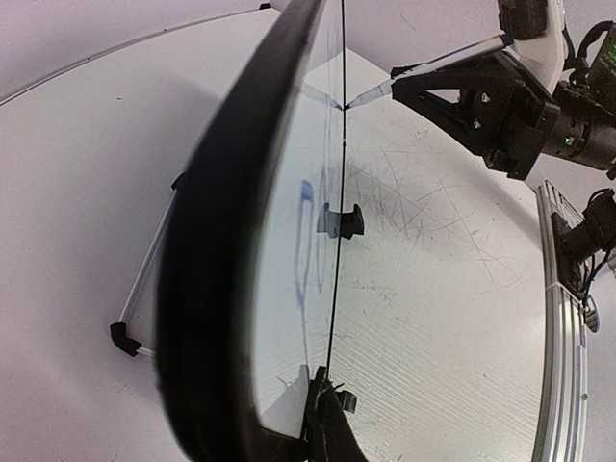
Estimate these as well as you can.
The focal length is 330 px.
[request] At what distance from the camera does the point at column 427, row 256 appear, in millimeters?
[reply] about 334 mm
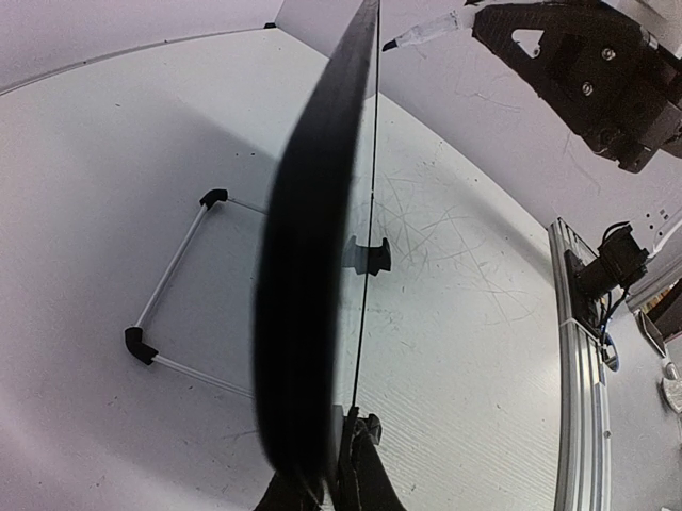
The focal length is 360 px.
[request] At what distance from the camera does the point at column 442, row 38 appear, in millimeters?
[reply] about 584 mm
